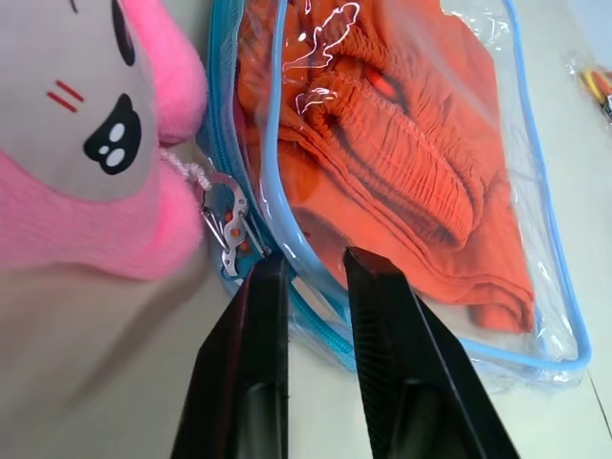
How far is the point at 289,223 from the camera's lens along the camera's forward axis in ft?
0.319

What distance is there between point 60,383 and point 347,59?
13.8 cm

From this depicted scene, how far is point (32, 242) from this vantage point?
0.072 meters

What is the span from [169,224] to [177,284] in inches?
1.07

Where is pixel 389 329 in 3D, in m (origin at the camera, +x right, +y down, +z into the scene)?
(0.016, 0.017, 0.065)

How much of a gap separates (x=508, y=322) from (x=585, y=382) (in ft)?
0.299

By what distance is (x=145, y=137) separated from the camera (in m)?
0.084

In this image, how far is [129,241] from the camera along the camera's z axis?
3.59 inches

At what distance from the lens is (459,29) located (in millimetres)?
215

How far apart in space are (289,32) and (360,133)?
4.5 centimetres

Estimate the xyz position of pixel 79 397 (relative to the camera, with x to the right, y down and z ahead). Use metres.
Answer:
(-0.057, 0.043, 0.097)

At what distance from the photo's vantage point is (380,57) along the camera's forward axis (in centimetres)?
14.5

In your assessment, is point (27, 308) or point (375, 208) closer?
point (27, 308)

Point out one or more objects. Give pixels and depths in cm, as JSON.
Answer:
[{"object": "small metal clasp", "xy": [229, 235], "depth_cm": 10.5}, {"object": "cloth", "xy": [402, 143], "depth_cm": 14.2}]

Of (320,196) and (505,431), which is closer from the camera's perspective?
(505,431)

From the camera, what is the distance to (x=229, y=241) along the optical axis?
105 millimetres

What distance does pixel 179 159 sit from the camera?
115 mm

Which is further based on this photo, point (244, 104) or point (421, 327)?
point (244, 104)
